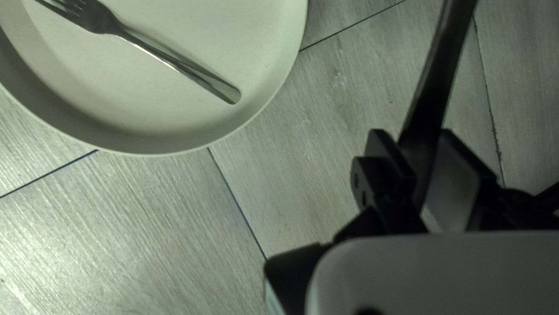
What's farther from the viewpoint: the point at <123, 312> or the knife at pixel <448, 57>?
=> point at <123, 312>
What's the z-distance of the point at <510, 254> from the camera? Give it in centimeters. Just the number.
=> 8.0
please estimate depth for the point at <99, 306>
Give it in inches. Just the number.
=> 13.5
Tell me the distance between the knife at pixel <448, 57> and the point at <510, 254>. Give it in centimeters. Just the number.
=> 9.7
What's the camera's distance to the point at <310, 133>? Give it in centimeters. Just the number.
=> 35.5
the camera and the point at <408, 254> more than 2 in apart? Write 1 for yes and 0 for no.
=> 1
